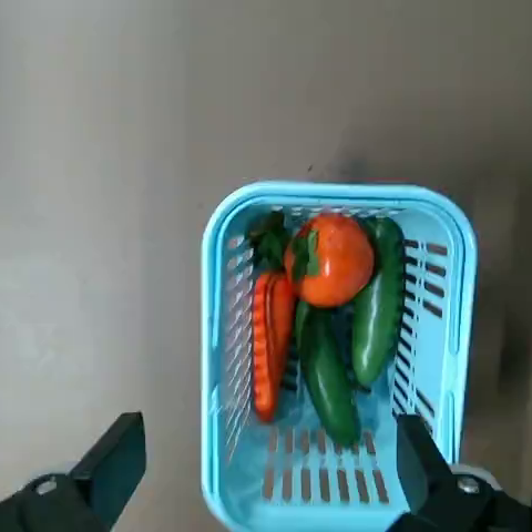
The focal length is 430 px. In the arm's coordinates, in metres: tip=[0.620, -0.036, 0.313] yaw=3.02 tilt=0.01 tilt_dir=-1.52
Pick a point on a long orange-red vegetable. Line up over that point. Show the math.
Long orange-red vegetable: at (270, 333)
Where the gripper would land: (290, 295)
Gap right in the picture ≈ -0.019 m
Gap up in the picture ≈ -0.039 m
Picture right, in the arm's axes = (cos(yaw), sin(yaw)) = (cos(3.02), sin(3.02)) = (-0.993, 0.121)
Picture up, in the arm's axes = (-sin(yaw), cos(yaw)) = (-0.121, -0.993)
Move = gap right × picture right + gap up × picture up = -0.019 × (-0.993, 0.121) + (-0.039) × (-0.121, -0.993) = (0.024, 0.036) m
New position = tip + move = (0.620, -0.036) + (0.024, 0.036) = (0.644, 0.000) m
Length of the move = √(0.024² + 0.036²) = 0.043 m
Already lined up (within 0.02 m)? 0.043 ≥ 0.02, so no
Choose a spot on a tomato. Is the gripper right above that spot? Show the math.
Tomato: at (331, 259)
Where the gripper would land: (290, 295)
Gap right in the picture ≈ 0.038 m
Gap up in the picture ≈ 0.038 m
Picture right, in the arm's axes = (cos(yaw), sin(yaw)) = (cos(3.02), sin(3.02)) = (-0.993, 0.121)
Picture up, in the arm's axes = (-sin(yaw), cos(yaw)) = (-0.121, -0.993)
Move = gap right × picture right + gap up × picture up = 0.038 × (-0.993, 0.121) + 0.038 × (-0.121, -0.993) = (-0.042, -0.033) m
New position = tip + move = (0.620, -0.036) + (-0.042, -0.033) = (0.578, -0.069) m
Length of the move = √((-0.042)² + (-0.033)²) = 0.053 m
Lined up (within 0.02 m)? 0.053 ≥ 0.02, so no
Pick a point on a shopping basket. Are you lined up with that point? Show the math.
Shopping basket: at (451, 333)
Where the gripper would land: (290, 295)
Gap right in the picture ≈ 0.125 m
Gap up in the picture ≈ -0.014 m
Picture right, in the arm's axes = (cos(yaw), sin(yaw)) = (cos(3.02), sin(3.02)) = (-0.993, 0.121)
Picture up, in the arm's axes = (-sin(yaw), cos(yaw)) = (-0.121, -0.993)
Move = gap right × picture right + gap up × picture up = 0.125 × (-0.993, 0.121) + (-0.014) × (-0.121, -0.993) = (-0.122, 0.029) m
New position = tip + move = (0.620, -0.036) + (-0.122, 0.029) = (0.498, -0.007) m
Length of the move = √((-0.122)² + 0.029²) = 0.125 m
Lined up (within 0.02 m)? 0.125 ≥ 0.02, so no
